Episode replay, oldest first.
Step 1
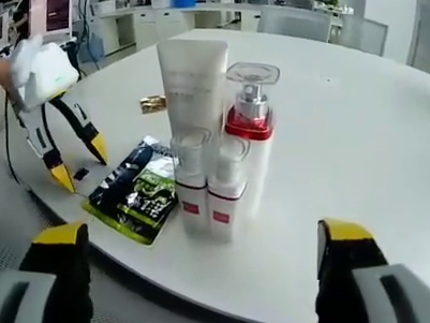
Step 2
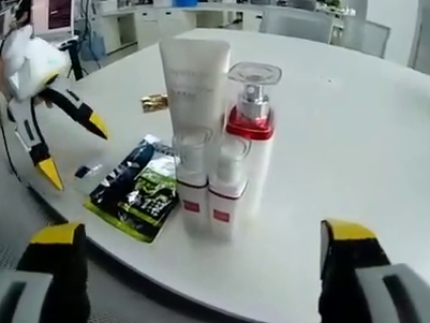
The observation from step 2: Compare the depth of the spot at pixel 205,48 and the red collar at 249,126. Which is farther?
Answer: Probably the red collar at 249,126.
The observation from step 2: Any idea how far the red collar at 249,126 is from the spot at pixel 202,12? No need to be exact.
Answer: Around 3226 mm, point to point.
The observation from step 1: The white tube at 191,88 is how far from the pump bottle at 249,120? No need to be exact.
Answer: approx 50 mm
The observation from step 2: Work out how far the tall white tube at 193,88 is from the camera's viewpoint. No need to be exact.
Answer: Estimated at 164 mm.
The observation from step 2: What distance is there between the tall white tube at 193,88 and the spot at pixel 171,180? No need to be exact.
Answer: Somewhere around 155 mm.
